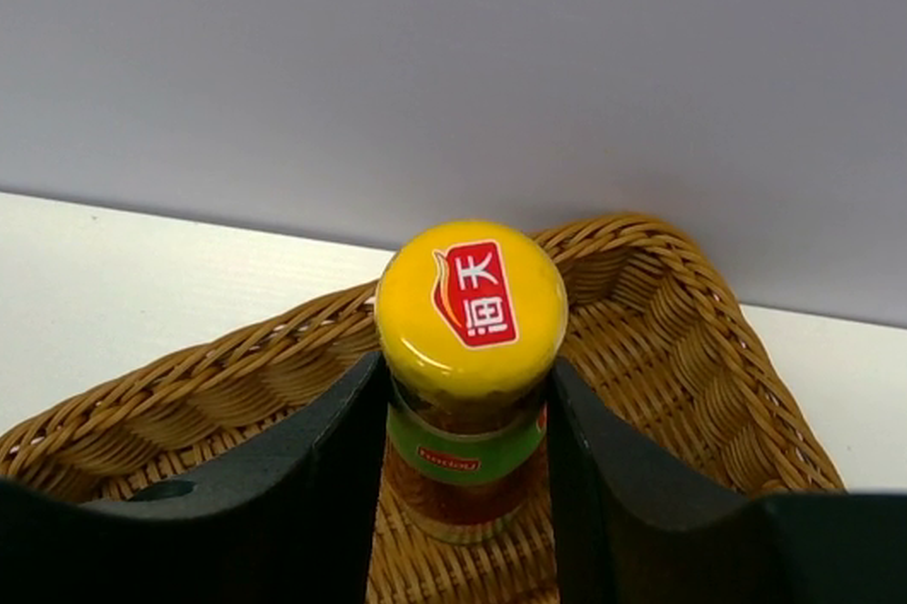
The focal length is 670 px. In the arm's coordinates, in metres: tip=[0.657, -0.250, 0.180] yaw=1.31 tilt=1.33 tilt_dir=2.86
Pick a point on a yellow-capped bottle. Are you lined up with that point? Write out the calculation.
Yellow-capped bottle: pixel (472, 309)
Going straight down, the gripper lands at: (466, 366)
Gap right in the picture ≈ 0.000 m
Gap up in the picture ≈ -0.001 m
Picture right, in the arm's axes = (cos(yaw), sin(yaw)) = (cos(1.31), sin(1.31)) = (0.258, 0.966)
Picture up, in the arm's axes = (-sin(yaw), cos(yaw)) = (-0.966, 0.258)
Move = gap right × picture right + gap up × picture up = 0.000 × (0.258, 0.966) + (-0.001) × (-0.966, 0.258) = (0.001, 0.000) m
Goal = tip + move = (0.657, -0.250) + (0.001, 0.000) = (0.658, -0.250) m
Distance to move = √(0.001² + 0.000²) = 0.001 m
Lined up (within 0.02 m)? 0.001 < 0.02, so yes
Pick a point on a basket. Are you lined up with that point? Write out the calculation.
Basket: pixel (677, 301)
Going straight down, the gripper lands at: (466, 366)
Gap right in the picture ≈ 0.091 m
Gap up in the picture ≈ 0.069 m
Picture right, in the arm's axes = (cos(yaw), sin(yaw)) = (cos(1.31), sin(1.31)) = (0.258, 0.966)
Picture up, in the arm's axes = (-sin(yaw), cos(yaw)) = (-0.966, 0.258)
Move = gap right × picture right + gap up × picture up = 0.091 × (0.258, 0.966) + 0.069 × (-0.966, 0.258) = (-0.043, 0.106) m
Goal = tip + move = (0.657, -0.250) + (-0.043, 0.106) = (0.614, -0.144) m
Distance to move = √((-0.043)² + 0.106²) = 0.114 m
Lined up (within 0.02 m)? 0.114 ≥ 0.02, so no
